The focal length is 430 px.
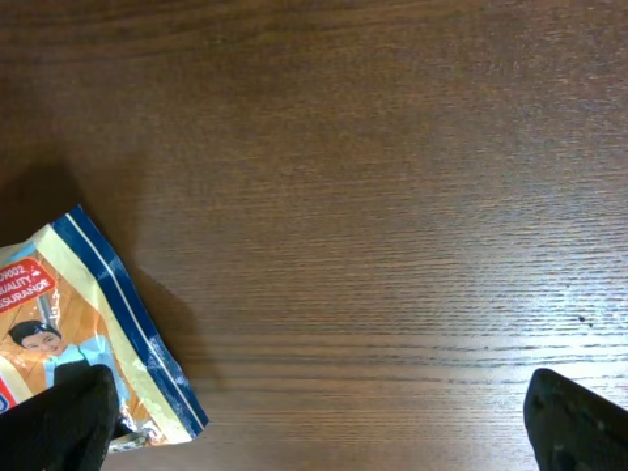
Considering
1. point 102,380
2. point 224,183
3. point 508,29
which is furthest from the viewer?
point 224,183

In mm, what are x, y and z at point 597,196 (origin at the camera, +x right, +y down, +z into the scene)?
(117, -16, 172)

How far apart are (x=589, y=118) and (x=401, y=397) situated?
0.15 meters

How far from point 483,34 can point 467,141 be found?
0.04 m

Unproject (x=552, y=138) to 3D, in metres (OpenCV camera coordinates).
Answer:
(0.095, -0.039, 0.166)

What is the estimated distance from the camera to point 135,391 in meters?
0.20

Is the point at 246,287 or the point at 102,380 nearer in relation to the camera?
the point at 102,380

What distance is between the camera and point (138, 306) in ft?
0.68

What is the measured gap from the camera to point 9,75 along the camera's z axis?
180mm

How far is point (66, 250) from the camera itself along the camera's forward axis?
0.19 m

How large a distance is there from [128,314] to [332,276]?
98 millimetres

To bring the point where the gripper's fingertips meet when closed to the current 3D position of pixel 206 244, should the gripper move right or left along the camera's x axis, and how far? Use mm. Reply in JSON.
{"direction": "left", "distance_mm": 51}

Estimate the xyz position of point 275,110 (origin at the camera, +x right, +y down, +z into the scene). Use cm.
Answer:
(-1.6, -5.1, 17.4)

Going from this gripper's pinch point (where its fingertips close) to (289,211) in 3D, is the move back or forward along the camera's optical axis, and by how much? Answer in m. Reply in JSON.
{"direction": "forward", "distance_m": 0.094}

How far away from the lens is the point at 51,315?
7.36 inches

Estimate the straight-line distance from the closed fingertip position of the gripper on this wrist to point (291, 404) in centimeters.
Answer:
14.5

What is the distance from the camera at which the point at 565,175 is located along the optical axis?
0.17 metres

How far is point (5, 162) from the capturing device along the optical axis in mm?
195

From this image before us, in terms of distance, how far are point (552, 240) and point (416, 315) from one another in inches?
2.68

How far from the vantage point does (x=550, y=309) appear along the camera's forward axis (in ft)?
0.63

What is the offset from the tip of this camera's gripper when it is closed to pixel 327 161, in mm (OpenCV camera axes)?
(5, -66, 84)

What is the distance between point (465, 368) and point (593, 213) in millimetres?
92

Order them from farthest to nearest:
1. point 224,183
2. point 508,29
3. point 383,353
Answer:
point 383,353 > point 224,183 > point 508,29

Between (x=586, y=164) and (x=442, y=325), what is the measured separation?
9.2cm

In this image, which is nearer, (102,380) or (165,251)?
(102,380)

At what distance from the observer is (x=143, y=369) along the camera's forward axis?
201 millimetres
